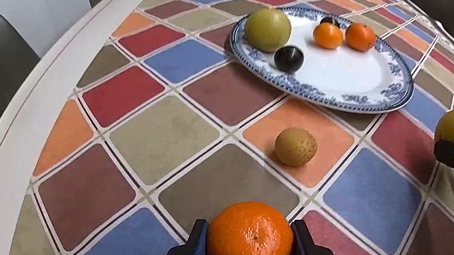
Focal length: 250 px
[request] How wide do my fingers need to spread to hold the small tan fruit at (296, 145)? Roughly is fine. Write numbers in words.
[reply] twenty-eight millimetres
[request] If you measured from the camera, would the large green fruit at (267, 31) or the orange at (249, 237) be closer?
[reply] the orange
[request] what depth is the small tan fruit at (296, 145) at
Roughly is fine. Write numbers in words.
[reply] one hundred fifty-seven millimetres
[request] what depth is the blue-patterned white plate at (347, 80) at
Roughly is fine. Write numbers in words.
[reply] two hundred thirty-two millimetres
